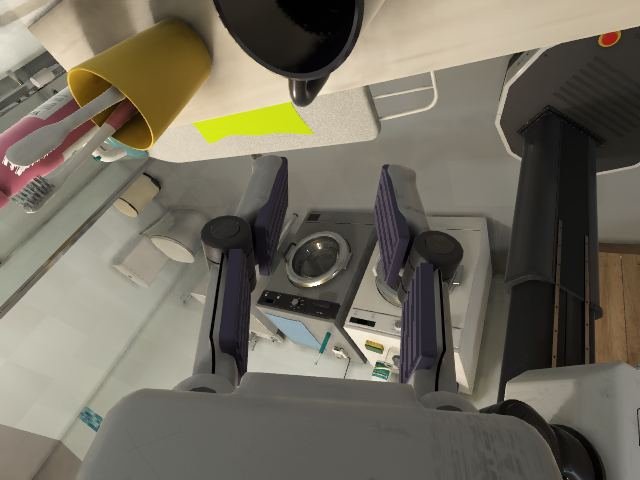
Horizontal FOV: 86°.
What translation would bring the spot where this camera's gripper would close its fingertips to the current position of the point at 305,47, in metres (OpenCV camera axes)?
(-0.013, -0.098, 0.062)

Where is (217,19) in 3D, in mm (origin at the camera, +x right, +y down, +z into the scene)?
(-85, -184, 285)

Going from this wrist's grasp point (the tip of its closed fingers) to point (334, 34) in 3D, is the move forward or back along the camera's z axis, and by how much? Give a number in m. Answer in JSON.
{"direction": "forward", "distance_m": 0.066}

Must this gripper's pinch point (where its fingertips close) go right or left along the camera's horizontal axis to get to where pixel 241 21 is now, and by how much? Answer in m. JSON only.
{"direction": "left", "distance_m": 0.047}

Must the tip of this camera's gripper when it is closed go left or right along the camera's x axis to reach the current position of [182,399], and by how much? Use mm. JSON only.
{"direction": "left", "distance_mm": 27}

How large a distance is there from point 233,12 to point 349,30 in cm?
6.4

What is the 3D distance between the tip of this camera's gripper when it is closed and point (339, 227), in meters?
2.241

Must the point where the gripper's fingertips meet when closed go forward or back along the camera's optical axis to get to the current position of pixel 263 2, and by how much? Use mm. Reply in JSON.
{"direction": "forward", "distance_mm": 59}

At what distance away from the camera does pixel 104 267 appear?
319.8 cm

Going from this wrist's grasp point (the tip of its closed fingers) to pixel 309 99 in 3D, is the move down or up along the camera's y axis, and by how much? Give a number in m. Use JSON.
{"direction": "up", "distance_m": 0.078}

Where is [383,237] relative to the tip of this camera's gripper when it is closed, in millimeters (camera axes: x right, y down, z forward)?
(19, 13, -9)

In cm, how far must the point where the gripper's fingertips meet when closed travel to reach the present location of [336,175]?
210.6

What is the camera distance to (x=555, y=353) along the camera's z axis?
721 millimetres

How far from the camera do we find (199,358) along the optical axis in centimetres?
8.0

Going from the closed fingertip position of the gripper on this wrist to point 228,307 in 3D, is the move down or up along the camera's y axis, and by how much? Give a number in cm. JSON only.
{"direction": "down", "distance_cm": 3.0}

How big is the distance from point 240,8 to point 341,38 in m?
0.056

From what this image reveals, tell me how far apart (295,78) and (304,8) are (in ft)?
0.213

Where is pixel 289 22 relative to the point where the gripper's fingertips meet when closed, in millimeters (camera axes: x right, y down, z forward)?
(-23, -116, 69)

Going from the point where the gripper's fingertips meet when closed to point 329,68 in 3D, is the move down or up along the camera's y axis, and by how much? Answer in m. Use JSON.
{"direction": "up", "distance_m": 0.073}

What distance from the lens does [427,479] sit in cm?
4.7
